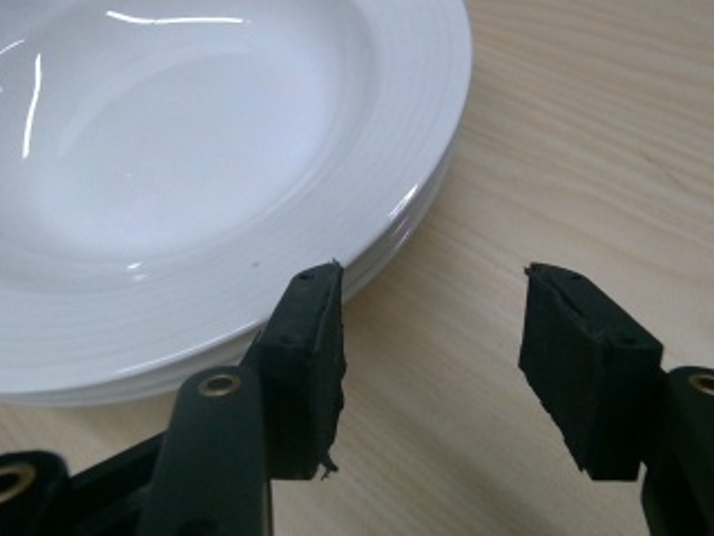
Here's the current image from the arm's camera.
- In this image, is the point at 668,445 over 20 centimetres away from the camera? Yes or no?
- no
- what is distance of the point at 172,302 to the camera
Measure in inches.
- around 5.4 inches
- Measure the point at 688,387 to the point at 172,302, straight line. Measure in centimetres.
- around 12.1 centimetres
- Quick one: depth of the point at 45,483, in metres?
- around 0.055 metres
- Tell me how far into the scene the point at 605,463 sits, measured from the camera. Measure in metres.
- around 0.073 metres
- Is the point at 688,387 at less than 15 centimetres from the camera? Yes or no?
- yes
